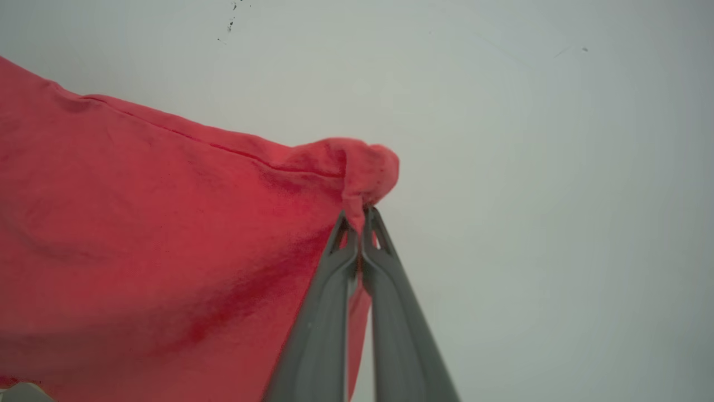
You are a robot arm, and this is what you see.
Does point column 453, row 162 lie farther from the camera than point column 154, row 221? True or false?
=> True
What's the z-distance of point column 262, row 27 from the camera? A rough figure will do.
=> 28 cm
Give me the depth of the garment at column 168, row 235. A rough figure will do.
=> 20 cm
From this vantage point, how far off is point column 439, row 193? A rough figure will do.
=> 26 cm
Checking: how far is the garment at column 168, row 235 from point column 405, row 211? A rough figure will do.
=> 20 cm
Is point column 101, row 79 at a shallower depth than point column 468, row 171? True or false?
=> False
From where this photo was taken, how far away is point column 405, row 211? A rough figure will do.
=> 26 cm
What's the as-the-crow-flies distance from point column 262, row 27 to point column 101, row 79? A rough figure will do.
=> 20 cm
